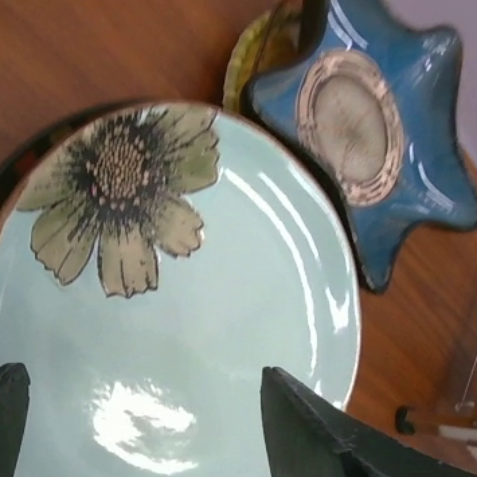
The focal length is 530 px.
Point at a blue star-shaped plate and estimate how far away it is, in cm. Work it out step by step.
Pixel: (362, 105)
Endpoints: (304, 6), (460, 230)
Size in pixels = sqrt((460 - 304)^2 + (230 - 6)^2) = 273 px
Physical size ≈ 18.1 cm
Distance = focal length * physical size / size in pixels = 530 * 18.1 / 273 = 35.1 cm
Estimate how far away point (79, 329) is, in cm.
20.8
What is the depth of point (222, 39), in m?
0.343
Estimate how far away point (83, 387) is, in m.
0.206
